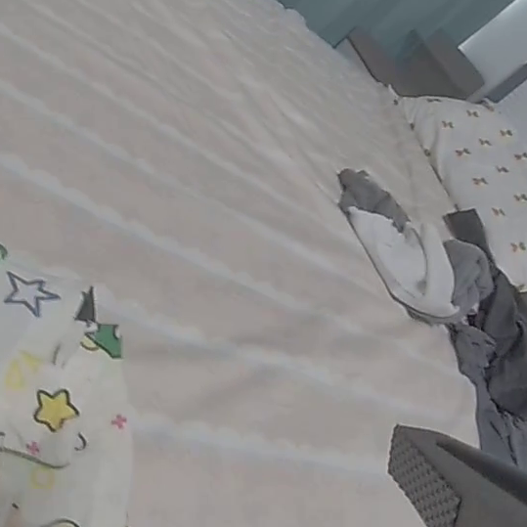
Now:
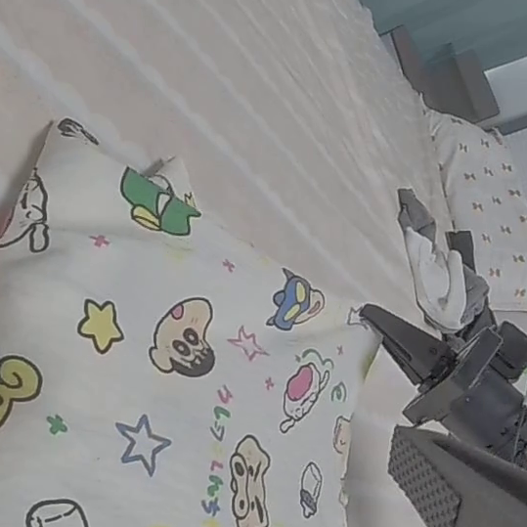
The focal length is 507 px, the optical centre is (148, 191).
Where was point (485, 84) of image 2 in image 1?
[462, 58]
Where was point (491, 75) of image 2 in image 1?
[466, 47]
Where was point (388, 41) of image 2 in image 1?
[346, 46]
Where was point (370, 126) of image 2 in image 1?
[281, 110]
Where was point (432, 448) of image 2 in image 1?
on the gripper
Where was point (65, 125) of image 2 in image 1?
out of view
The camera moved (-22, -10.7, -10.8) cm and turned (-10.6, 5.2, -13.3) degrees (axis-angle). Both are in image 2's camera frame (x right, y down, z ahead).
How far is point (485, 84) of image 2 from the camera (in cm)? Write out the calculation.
Same point in image 1: (462, 58)
Lens distortion: too large to triangulate
Depth by eye ≈ 175.9 cm
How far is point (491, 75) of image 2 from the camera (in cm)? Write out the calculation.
Same point in image 1: (466, 47)
Lens distortion: too large to triangulate
Depth by eye ≈ 180.6 cm
